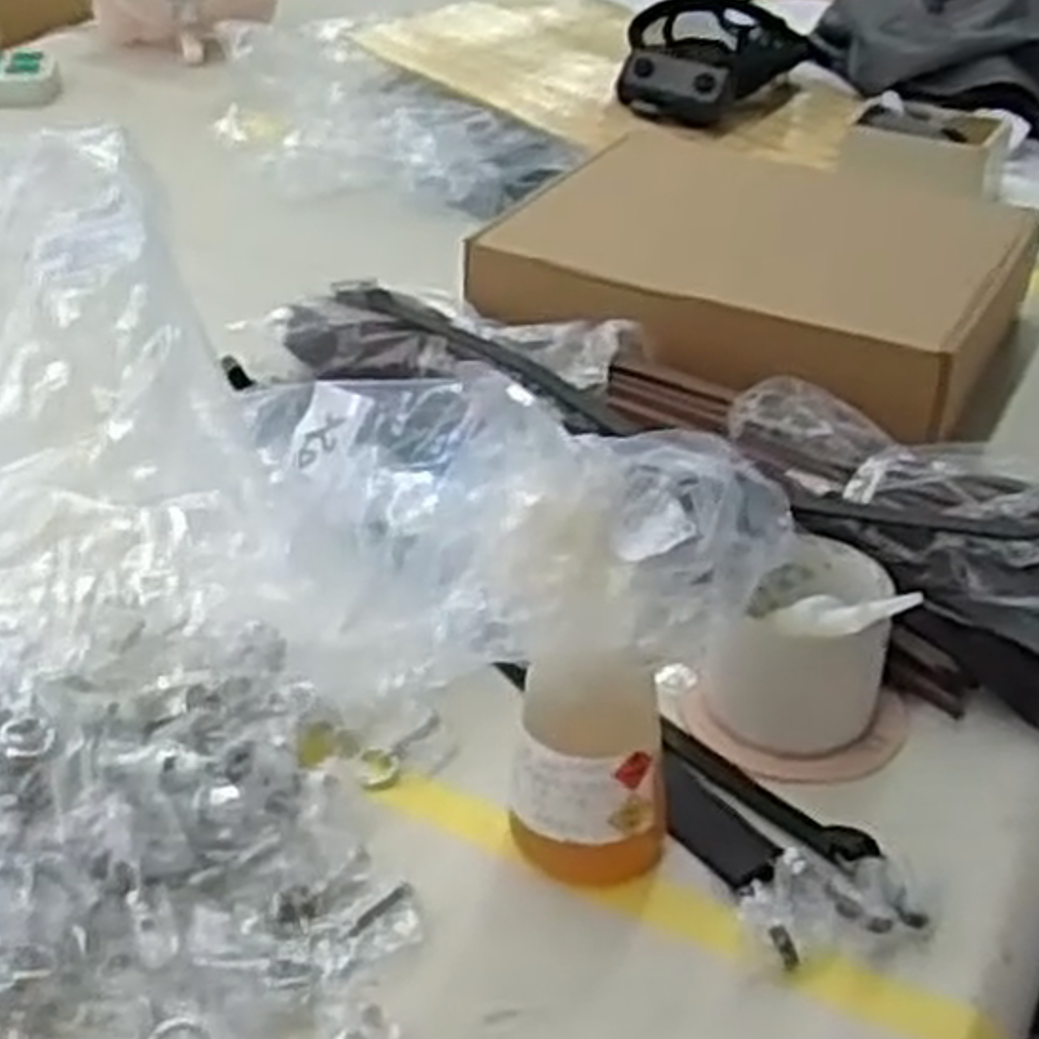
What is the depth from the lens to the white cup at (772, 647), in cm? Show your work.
Edges: (882, 567), (742, 743)
Physical size parallel to the image plane ~ 10.6 cm
Size in the image = sqrt((882 - 742)**2 + (743 - 567)**2) = 225 px
Focal length ~ 1450 px
Depth = focal length * physical size / size in the image = 1450 * 10.6 / 225 = 68.3 cm
